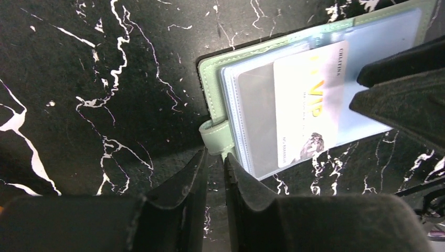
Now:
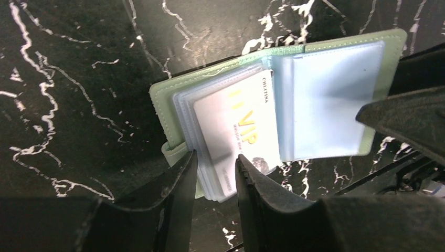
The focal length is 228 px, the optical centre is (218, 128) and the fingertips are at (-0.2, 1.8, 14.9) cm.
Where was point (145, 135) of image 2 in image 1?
[197, 107]
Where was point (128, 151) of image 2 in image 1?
[178, 121]
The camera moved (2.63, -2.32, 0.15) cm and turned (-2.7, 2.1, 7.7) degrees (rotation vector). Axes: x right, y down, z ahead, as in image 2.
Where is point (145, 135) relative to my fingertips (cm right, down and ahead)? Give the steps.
Match in image 1: (197, 107)
Lens distortion: small
With the camera's turn undone = (197, 107) rotated by (2.7, -2.1, -7.7) degrees = (185, 100)
Parallax in x = 185 − 145 = 40 px
Pixels from centre = 185 − 218 = -33 px
Depth = (focal length × move right − pixels from centre × move ahead) / parallax = (228 × 2.63 − (-33) × 0.15) / 40 = (599.64 − (-4.95)) / 40 = 604.59 / 40 = 15.1 cm
Right of the camera = (x − centre x) × depth / focal length = (145 − 218) × 15.1 / 228 = -4.8 cm
Down from the camera = (y − centre y) × depth / focal length = (135 − 128) × 15.1 / 228 = 0.5 cm
Offset = (right, down, depth) − fingertips = (-4.8, 0.5, 15.1) − (-0.2, 1.8, 14.9) = (-4.6, -1.3, 0.2) cm
Between the fingers? maybe
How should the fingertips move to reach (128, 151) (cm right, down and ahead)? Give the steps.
Match in image 1: (178, 121)
Lens distortion: small
With the camera's turn undone = (178, 121) rotated by (2.7, -2.1, -7.7) degrees = (168, 116)
Parallax in x = 168 − 128 = 40 px
Pixels from centre = 168 − 218 = -50 px
Depth = (focal length × move right − pixels from centre × move ahead) / parallax = (228 × 2.63 − (-50) × 0.15) / 40 = (599.64 − (-7.5)) / 40 = 607.14 / 40 = 15.2 cm
Right of the camera = (x − centre x) × depth / focal length = (128 − 218) × 15.2 / 228 = -6.0 cm
Down from the camera = (y − centre y) × depth / focal length = (151 − 128) × 15.2 / 228 = 1.5 cm
Offset = (right, down, depth) − fingertips = (-6.0, 1.5, 15.2) − (-0.2, 1.8, 14.9) = (-5.8, -0.3, 0.3) cm
Between the fingers? no
